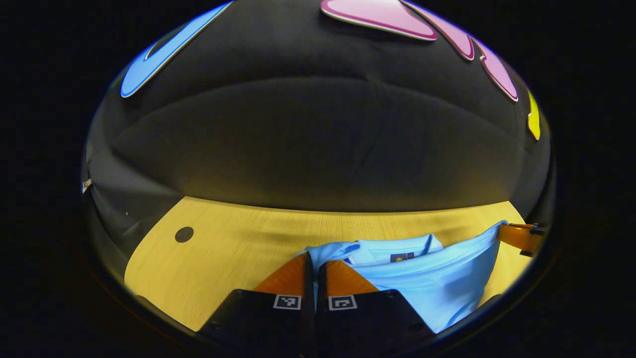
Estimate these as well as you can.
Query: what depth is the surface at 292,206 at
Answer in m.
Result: The depth is 0.291m.
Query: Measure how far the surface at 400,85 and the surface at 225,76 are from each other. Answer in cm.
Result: Straight line: 17.1cm.
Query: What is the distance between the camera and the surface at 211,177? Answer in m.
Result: It's about 0.236m away.
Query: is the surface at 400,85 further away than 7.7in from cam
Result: no
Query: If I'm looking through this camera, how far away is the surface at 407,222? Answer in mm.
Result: Somewhere near 274mm.
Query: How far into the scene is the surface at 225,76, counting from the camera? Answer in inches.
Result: That's 4.2in.
